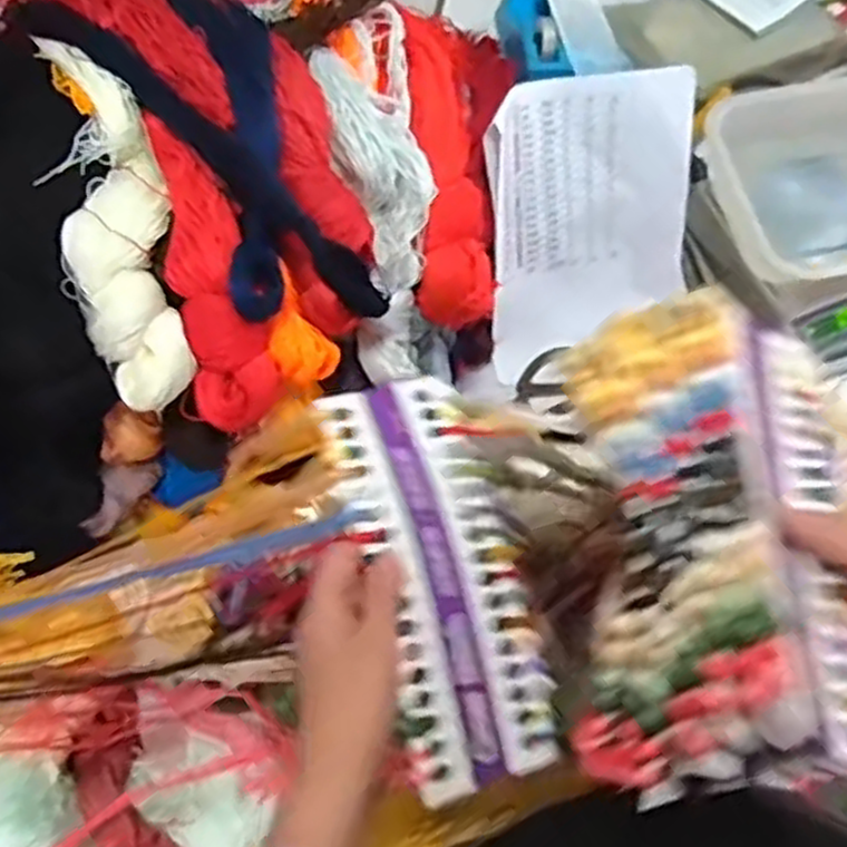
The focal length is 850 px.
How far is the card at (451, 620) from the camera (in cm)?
51.0
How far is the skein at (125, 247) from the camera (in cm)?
66.1
